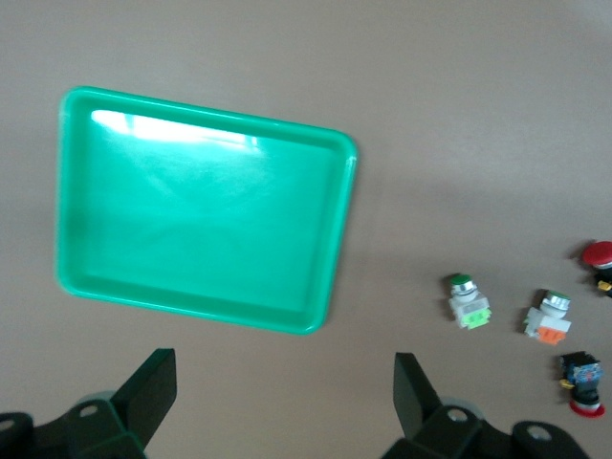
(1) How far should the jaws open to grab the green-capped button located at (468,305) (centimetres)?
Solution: About 4.3 centimetres, judging by the image.
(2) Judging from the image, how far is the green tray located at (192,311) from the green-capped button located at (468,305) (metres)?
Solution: Approximately 0.344 metres.
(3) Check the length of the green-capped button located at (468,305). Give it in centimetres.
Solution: Best guess, 6.9 centimetres.
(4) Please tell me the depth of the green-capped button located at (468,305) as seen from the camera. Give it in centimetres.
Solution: The green-capped button located at (468,305) sits about 45.8 centimetres away.
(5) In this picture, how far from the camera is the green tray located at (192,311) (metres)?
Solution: Somewhere near 0.465 metres.
